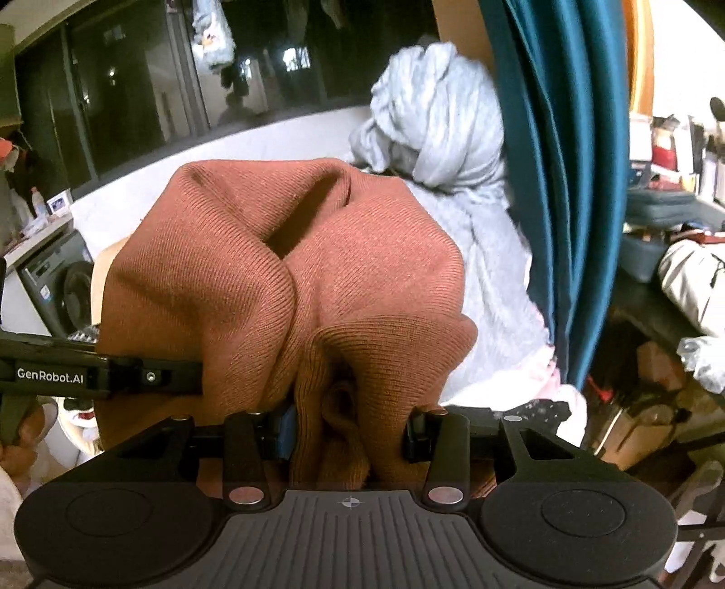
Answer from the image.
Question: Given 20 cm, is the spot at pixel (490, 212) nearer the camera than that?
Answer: no

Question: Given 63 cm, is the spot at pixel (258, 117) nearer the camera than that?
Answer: no

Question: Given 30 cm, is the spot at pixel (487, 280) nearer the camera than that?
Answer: no

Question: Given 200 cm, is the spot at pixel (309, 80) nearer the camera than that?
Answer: yes

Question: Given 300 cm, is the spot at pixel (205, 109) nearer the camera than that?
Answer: yes

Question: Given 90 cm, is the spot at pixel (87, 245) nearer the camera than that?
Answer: no

